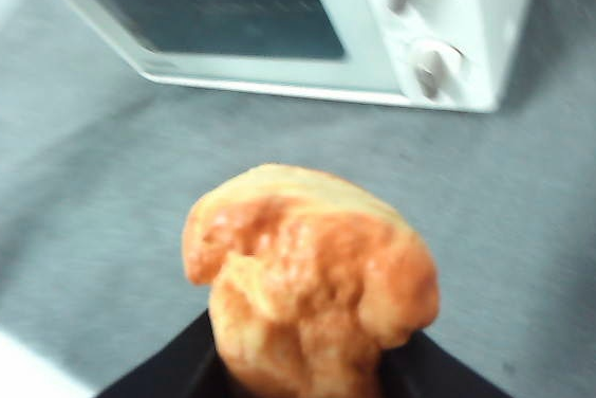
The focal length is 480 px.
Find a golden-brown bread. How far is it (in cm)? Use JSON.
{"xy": [311, 276], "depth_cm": 7.8}
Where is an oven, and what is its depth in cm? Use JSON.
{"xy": [268, 22], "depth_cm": 35.6}
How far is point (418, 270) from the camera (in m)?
0.082
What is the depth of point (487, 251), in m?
0.317
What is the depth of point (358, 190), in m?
0.103
